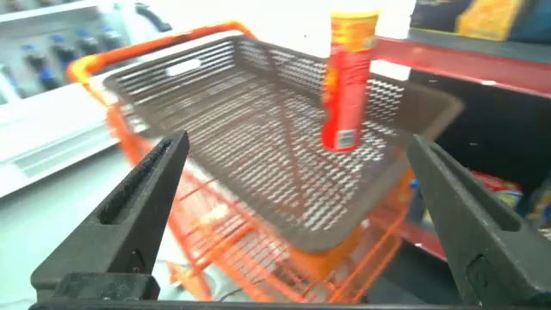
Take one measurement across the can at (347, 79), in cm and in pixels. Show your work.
True size ≈ 5.5 cm
Edge pixels: (325, 76), (366, 82)
Size in the image = √((366 - 325)² + (82 - 76)²) = 41 px
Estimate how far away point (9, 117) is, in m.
1.220
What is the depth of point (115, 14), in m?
1.499
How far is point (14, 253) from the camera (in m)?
1.202
